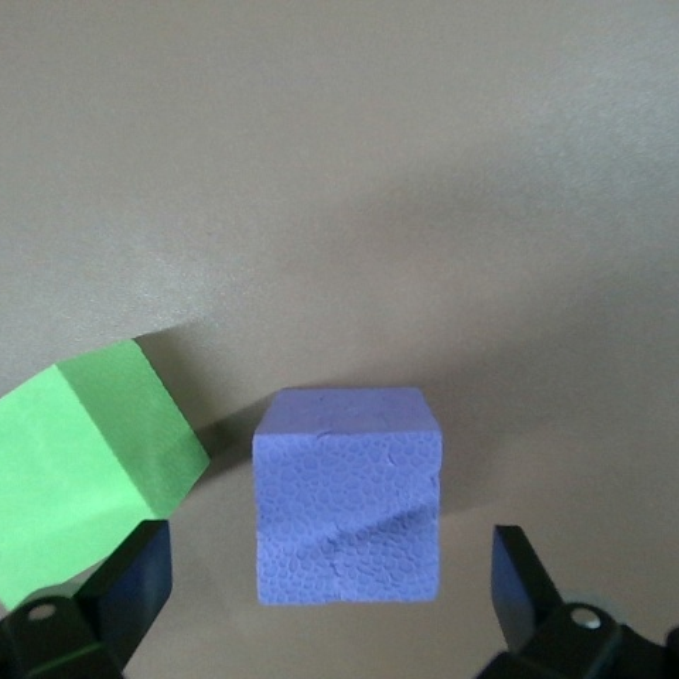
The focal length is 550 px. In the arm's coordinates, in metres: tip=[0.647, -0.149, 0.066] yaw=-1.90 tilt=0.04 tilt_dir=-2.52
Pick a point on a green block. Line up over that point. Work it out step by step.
Green block: at (40, 484)
Spot straight below the gripper: (333, 539)
Gap right in the image ≈ -0.091 m
Gap up in the image ≈ 0.021 m
Image right, in the arm's axes = (cos(yaw), sin(yaw)) = (cos(-1.90), sin(-1.90)) = (-0.323, -0.946)
Image up, in the arm's axes = (-sin(yaw), cos(yaw)) = (0.946, -0.323)
Move = gap right × image right + gap up × image up = -0.091 × (-0.323, -0.946) + 0.021 × (0.946, -0.323) = (0.049, 0.079) m
Target = tip + move = (0.647, -0.149) + (0.049, 0.079) = (0.696, -0.070) m
Length of the move = √(0.049² + 0.079²) = 0.093 m
Lined up before the move (within 0.02 m)? 0.093 ≥ 0.02, so no
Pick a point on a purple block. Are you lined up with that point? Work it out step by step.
Purple block: at (344, 459)
Spot straight below the gripper: (333, 539)
Gap right in the image ≈ 0.004 m
Gap up in the image ≈ 0.026 m
Image right, in the arm's axes = (cos(yaw), sin(yaw)) = (cos(-1.90), sin(-1.90)) = (-0.323, -0.946)
Image up, in the arm's axes = (-sin(yaw), cos(yaw)) = (0.946, -0.323)
Move = gap right × image right + gap up × image up = 0.004 × (-0.323, -0.946) + 0.026 × (0.946, -0.323) = (0.023, -0.012) m
Target = tip + move = (0.647, -0.149) + (0.023, -0.012) = (0.670, -0.161) m
Length of the move = √(0.023² + (-0.012)²) = 0.026 m
Lined up (within 0.02 m)? 0.026 ≥ 0.02, so no
